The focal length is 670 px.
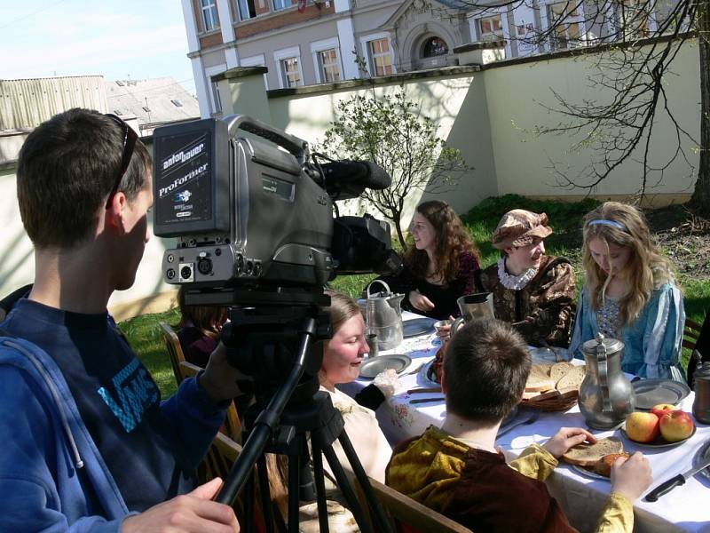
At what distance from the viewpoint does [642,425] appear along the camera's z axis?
202cm

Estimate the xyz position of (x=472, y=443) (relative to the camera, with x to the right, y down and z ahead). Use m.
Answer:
(0.32, 0.48, 1.82)

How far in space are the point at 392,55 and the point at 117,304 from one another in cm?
1670

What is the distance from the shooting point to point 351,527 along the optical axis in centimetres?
193

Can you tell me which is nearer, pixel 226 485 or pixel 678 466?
pixel 226 485

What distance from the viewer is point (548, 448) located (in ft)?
6.73

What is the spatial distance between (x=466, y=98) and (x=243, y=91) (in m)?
3.76

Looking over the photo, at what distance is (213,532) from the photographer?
2.70 ft

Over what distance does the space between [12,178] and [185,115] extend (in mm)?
33744

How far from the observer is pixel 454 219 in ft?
13.9

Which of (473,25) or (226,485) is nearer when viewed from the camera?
(226,485)

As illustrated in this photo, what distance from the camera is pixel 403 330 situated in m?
3.63

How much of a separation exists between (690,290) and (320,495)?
16.2 ft

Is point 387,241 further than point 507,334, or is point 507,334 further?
point 507,334

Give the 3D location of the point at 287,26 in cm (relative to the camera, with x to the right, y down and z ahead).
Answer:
(-246, -869, 2441)

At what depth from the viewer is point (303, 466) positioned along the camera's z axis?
1.34 meters

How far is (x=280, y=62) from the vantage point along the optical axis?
25.2m

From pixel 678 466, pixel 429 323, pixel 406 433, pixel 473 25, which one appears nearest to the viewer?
pixel 678 466

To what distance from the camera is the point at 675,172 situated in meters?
8.24

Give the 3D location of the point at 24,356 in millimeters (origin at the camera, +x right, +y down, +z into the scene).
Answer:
(-496, 135, 1011)

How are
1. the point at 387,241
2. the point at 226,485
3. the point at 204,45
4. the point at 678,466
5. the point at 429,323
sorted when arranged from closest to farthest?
the point at 226,485 < the point at 387,241 < the point at 678,466 < the point at 429,323 < the point at 204,45

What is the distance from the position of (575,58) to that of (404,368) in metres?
7.08

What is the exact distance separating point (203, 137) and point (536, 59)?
907 centimetres
